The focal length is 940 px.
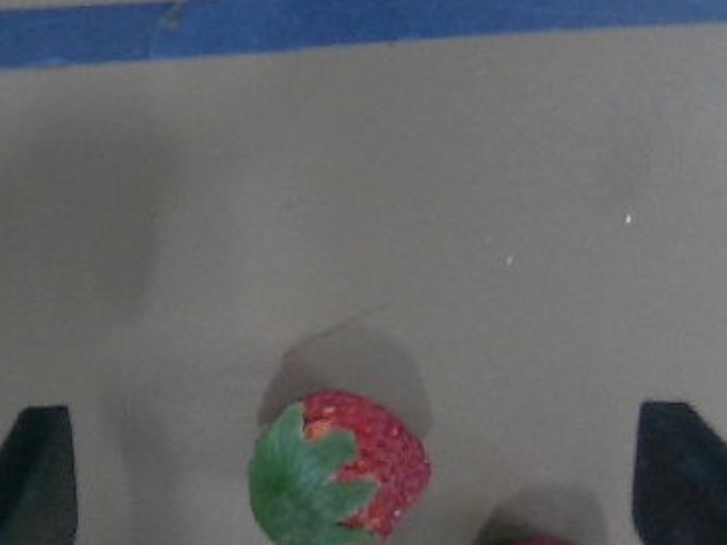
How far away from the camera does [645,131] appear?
0.602 ft

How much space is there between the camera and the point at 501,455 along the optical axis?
0.212 m

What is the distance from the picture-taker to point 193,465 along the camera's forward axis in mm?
192

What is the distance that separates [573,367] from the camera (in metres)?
0.206

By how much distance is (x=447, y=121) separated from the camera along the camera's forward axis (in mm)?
172

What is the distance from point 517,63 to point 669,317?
0.229 ft

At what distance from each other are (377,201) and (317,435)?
4.4 cm

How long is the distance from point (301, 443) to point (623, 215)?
78mm

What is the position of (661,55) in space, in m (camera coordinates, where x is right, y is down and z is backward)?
(0.055, -0.041, -0.177)

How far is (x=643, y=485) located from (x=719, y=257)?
0.071 metres

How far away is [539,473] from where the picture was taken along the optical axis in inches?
8.55

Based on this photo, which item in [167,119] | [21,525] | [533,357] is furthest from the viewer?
[533,357]

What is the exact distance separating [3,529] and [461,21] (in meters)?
0.110

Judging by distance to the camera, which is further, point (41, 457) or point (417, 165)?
point (417, 165)

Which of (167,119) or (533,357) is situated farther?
(533,357)

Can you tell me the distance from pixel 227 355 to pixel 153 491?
3.5cm

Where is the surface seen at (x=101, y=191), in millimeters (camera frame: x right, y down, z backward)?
(-46, -14, -161)

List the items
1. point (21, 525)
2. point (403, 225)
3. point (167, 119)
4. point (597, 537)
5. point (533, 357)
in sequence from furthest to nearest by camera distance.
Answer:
point (597, 537) → point (533, 357) → point (403, 225) → point (167, 119) → point (21, 525)

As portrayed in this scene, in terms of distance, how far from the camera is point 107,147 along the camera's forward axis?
0.157 m

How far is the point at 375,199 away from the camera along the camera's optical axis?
0.175 metres

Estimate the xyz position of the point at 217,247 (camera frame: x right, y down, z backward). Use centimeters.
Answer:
(-2.7, -0.5, -17.1)

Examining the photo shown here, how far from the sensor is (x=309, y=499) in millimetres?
168

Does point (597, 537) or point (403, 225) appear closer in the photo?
point (403, 225)
